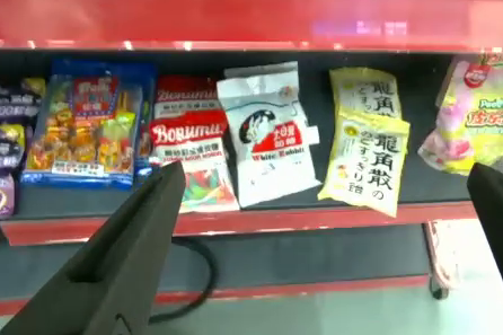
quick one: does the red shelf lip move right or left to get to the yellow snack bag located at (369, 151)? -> right
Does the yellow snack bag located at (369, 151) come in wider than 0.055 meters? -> Yes
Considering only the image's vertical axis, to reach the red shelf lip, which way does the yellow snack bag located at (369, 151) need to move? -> down
